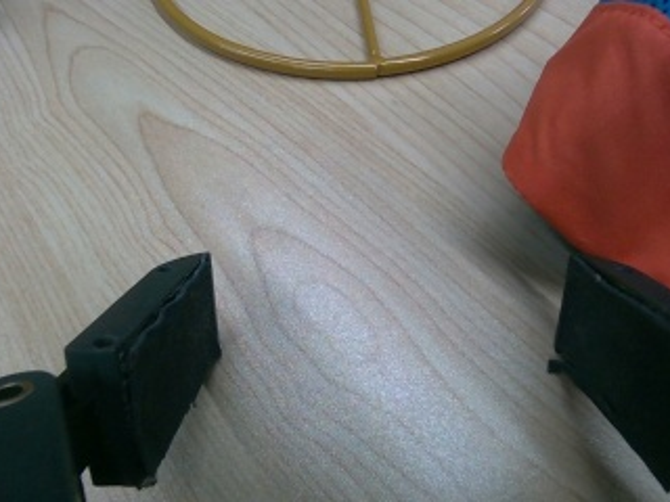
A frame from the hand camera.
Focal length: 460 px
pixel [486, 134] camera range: 0.132 m
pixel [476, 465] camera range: 0.089 m
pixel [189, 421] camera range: 0.096 m
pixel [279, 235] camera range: 0.117 m
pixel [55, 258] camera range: 0.116 m
